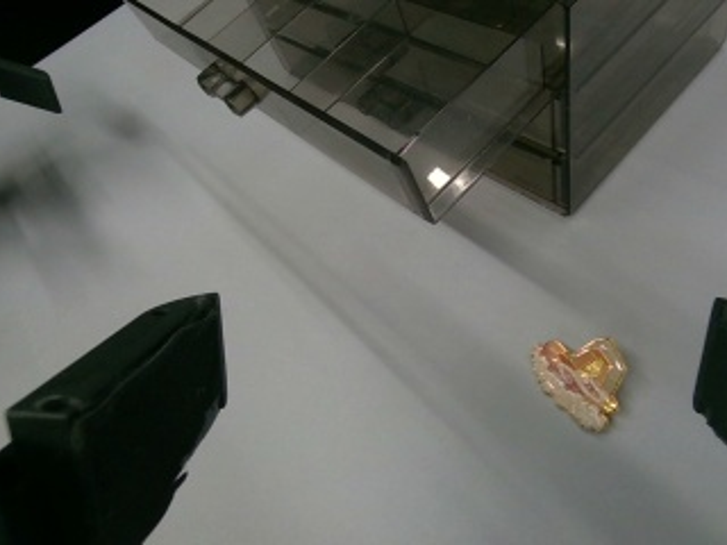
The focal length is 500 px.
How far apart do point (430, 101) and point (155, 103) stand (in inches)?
10.07

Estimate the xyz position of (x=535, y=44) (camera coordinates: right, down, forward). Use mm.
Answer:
(53, -70, 147)

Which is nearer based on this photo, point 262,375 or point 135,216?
point 262,375

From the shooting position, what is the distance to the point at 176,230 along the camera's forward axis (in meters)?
0.31

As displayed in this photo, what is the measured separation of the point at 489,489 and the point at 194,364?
5.41 inches

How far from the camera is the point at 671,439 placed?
161 mm

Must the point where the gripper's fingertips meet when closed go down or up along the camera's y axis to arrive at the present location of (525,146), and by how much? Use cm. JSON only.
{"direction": "up", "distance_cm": 6.1}

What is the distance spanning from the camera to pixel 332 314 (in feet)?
0.79

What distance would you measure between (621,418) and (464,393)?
5.8cm

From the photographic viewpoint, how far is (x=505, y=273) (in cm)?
21.6

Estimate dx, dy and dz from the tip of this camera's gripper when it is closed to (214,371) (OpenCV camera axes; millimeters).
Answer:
(-43, 10, -29)

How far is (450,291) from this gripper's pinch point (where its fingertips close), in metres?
0.11

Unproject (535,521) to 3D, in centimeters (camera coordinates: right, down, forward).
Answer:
(5.9, 8.6, 16.5)

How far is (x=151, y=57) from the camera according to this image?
0.44 metres

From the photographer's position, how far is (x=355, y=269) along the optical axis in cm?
24.8

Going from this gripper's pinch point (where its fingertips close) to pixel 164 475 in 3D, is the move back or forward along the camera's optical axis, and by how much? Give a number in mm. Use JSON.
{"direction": "back", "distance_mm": 41}

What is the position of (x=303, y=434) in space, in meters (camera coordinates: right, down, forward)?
(-0.025, 0.069, 0.213)

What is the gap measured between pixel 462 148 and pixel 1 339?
1.005 ft

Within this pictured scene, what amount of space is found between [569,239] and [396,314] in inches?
3.33

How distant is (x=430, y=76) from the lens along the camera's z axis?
0.741 ft

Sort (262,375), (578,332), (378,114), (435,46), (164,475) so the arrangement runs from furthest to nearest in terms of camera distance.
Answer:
(378,114) → (262,375) → (435,46) → (578,332) → (164,475)

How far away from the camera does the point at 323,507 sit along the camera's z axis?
0.20 meters

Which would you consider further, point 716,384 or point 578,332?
point 578,332

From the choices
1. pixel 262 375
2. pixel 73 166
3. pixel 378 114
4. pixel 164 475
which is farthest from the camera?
pixel 73 166

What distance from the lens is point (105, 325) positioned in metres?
0.29

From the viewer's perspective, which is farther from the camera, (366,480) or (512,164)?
(512,164)

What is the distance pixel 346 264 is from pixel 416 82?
0.10 m
